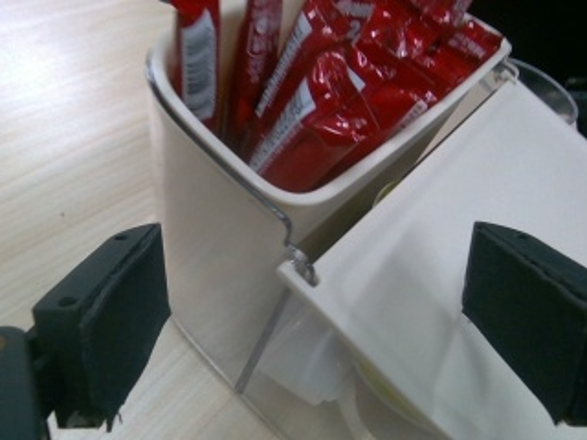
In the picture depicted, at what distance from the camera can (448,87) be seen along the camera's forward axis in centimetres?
13.6

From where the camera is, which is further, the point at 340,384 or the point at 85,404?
the point at 340,384

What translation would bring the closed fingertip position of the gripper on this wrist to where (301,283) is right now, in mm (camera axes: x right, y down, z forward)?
(-3, 7, -21)

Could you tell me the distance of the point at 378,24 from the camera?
14.5 cm

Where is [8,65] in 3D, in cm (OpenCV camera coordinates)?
(-21.0, -11.4, 28.2)

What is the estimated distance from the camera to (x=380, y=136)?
0.113m

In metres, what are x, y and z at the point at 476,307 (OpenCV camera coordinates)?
(0.041, 0.020, 0.091)

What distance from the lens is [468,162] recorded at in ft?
0.490

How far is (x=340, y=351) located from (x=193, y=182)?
81 millimetres

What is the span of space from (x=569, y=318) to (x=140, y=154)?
25.4cm

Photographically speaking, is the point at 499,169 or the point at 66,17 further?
the point at 66,17

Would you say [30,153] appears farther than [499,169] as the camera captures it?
Yes

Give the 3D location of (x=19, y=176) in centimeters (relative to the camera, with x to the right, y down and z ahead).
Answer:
(-16.3, -2.6, 22.8)

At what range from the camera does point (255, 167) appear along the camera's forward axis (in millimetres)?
118

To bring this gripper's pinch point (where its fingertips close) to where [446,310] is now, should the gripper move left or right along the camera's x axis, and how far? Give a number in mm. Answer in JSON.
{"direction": "right", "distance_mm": 31}

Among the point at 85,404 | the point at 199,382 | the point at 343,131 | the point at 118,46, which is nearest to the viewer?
the point at 85,404

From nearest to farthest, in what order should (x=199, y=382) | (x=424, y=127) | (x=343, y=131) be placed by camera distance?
1. (x=343, y=131)
2. (x=424, y=127)
3. (x=199, y=382)

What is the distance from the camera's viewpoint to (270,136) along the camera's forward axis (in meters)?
0.112

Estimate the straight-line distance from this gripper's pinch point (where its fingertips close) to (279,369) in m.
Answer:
0.063

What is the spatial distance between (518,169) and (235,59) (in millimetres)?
117

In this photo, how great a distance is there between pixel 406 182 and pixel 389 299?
42mm

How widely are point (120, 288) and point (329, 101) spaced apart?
0.206 ft

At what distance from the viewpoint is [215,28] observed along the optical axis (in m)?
0.106

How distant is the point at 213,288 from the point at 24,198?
0.154 m

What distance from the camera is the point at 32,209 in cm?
21.8

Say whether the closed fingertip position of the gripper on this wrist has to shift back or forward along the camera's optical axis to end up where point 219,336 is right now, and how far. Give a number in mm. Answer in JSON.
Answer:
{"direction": "forward", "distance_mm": 48}

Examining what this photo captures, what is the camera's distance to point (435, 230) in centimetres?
11.5
